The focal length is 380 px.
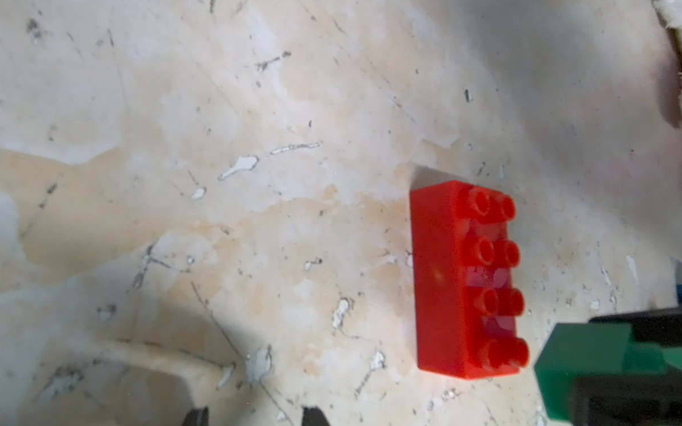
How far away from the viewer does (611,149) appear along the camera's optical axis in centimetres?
30.3

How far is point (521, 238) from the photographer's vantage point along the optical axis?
21.1 cm

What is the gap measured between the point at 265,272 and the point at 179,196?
1.33 inches

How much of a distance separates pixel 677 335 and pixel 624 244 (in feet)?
0.636

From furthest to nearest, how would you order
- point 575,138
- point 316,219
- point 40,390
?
point 575,138 → point 316,219 → point 40,390

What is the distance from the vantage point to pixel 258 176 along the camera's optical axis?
0.116 meters

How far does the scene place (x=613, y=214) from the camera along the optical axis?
0.287 metres

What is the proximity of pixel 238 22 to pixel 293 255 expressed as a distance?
0.074m

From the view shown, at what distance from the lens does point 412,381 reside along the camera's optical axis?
0.147 meters

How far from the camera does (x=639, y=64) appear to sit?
0.374m

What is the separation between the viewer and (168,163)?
98mm

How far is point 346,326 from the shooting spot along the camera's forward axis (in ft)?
0.428

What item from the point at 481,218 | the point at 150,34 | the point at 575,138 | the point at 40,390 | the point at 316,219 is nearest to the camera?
the point at 40,390

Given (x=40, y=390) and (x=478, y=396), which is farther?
(x=478, y=396)

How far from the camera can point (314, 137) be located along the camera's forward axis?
134 mm

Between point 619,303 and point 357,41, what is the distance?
0.226 meters

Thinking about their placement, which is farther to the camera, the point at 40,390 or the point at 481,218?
the point at 481,218

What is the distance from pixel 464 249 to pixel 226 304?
85mm

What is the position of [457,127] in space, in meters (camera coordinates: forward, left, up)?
(0.191, -0.051, 0.037)

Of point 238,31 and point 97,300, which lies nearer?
point 97,300

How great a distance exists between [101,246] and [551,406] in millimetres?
119

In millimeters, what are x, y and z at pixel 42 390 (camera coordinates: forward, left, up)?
(72, 66, -37)

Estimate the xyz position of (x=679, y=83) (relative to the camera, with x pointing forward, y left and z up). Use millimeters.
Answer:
(440, -312, 116)
